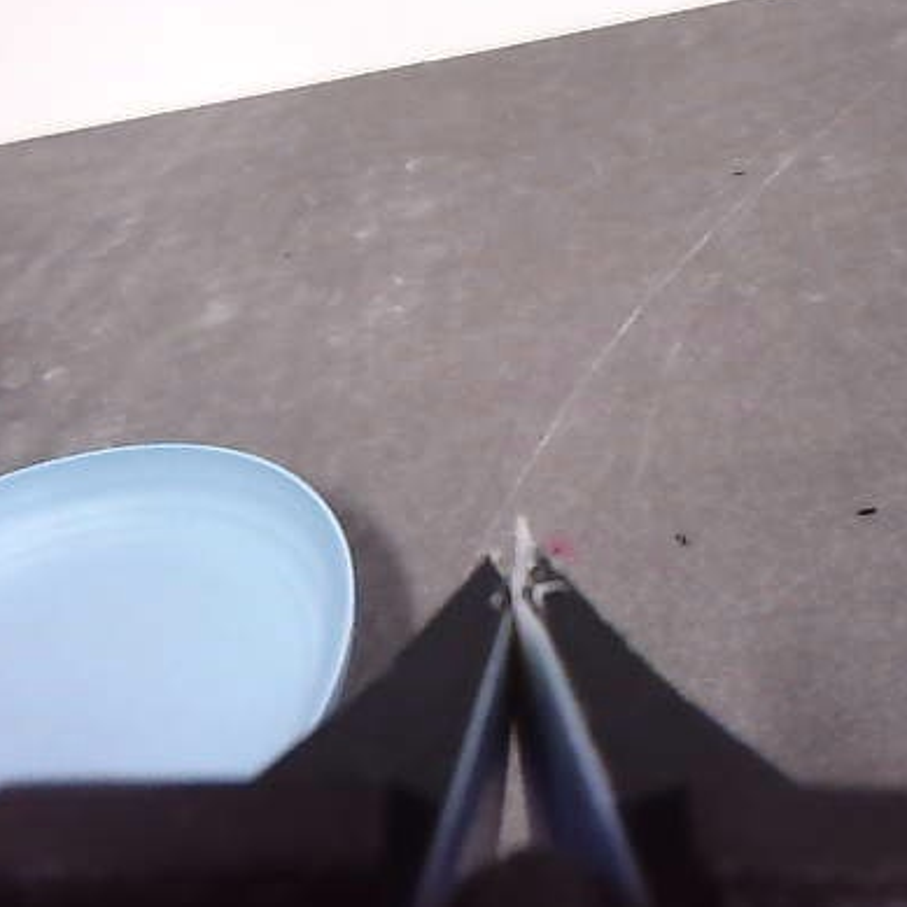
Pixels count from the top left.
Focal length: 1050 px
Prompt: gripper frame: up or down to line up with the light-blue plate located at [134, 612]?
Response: down

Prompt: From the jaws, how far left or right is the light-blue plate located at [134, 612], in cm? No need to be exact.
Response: left by 12 centimetres

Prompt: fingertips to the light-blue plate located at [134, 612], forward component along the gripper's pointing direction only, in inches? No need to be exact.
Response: 6 inches

